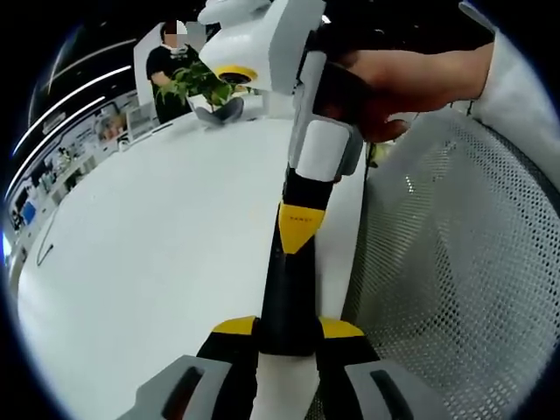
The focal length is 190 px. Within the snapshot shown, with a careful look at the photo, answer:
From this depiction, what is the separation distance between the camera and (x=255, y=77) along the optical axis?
87 millimetres

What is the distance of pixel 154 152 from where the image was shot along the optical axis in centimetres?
41.0

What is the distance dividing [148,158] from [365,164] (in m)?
0.539

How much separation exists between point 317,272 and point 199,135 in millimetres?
533

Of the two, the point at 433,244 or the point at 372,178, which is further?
the point at 372,178

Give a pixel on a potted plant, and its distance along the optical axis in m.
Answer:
[206,87], 0.453 m

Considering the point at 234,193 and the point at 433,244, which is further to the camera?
the point at 234,193

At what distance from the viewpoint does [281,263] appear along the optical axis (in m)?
0.137

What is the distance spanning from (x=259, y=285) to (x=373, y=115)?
14.7 centimetres

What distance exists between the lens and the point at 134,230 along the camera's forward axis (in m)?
0.191

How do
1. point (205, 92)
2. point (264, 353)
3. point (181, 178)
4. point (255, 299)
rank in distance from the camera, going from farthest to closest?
point (205, 92)
point (181, 178)
point (255, 299)
point (264, 353)

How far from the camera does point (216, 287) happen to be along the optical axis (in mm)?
143

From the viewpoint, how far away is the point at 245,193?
0.235m

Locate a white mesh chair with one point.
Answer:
(455, 262)

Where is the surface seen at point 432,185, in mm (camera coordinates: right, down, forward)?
(129, -36, 127)

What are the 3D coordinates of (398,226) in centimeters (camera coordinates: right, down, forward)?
(10.5, 0.1, 15.6)

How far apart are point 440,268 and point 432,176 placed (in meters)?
0.087

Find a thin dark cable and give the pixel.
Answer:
[51, 247]

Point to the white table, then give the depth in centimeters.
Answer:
(157, 262), 15.7 centimeters

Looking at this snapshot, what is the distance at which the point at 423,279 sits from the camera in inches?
4.11

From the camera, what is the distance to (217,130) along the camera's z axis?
0.473m

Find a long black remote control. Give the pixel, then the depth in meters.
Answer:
(287, 297), 0.119 meters
